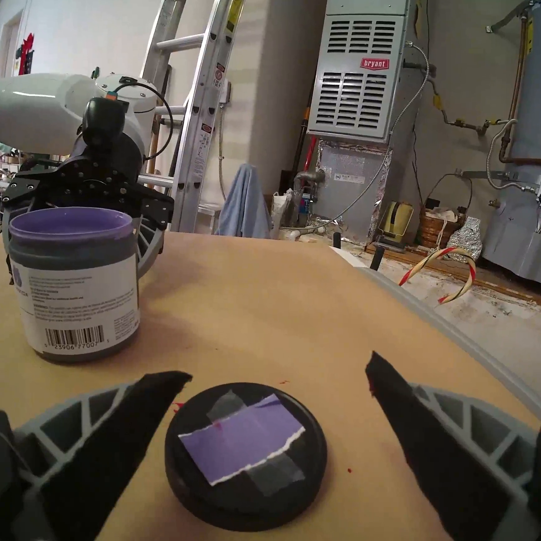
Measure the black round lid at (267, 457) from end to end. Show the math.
Real size ≈ 6.9 cm
Edges: (165, 457), (326, 457)
Size in the image = 326 - 165 = 161 px
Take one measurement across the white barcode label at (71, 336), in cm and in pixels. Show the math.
Real size ≈ 3.2 cm
Edges: (46, 338), (103, 334)
Size in the image = √((103 - 46)² + (338 - 334)²) = 57 px
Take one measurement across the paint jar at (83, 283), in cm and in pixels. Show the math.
Real size ≈ 6.7 cm
Edges: (15, 286), (136, 281)
Size in the image = √((136 - 15)² + (286 - 281)²) = 121 px
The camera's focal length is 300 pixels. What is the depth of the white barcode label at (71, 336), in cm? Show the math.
Depth = focal length · real size / size in the image = 300 · 3.2 / 57 = 16.8 cm
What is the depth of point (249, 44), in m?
1.268
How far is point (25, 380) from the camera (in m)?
0.148
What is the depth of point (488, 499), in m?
0.055
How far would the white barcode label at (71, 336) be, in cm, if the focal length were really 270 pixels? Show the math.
Depth = focal length · real size / size in the image = 270 · 3.2 / 57 = 15.2 cm
